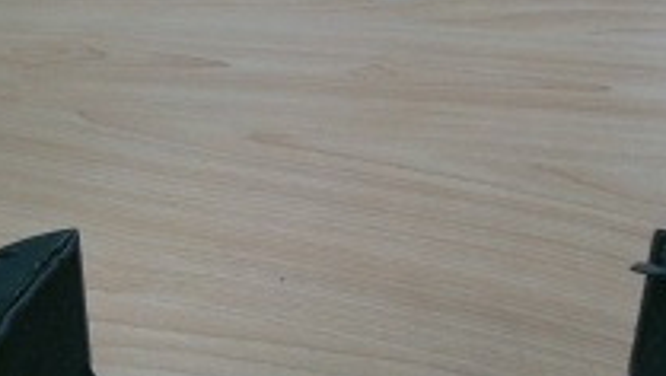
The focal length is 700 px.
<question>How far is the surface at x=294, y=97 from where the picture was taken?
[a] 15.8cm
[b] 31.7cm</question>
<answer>[b] 31.7cm</answer>
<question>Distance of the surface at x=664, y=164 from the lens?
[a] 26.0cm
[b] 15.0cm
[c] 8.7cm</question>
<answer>[a] 26.0cm</answer>
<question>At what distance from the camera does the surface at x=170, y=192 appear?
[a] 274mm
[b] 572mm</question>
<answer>[a] 274mm</answer>
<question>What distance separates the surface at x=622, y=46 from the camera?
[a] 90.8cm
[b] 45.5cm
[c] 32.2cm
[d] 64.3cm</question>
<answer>[c] 32.2cm</answer>
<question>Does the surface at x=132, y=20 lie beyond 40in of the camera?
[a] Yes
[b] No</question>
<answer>[b] No</answer>
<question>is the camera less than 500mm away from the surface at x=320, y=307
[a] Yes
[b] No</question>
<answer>[a] Yes</answer>
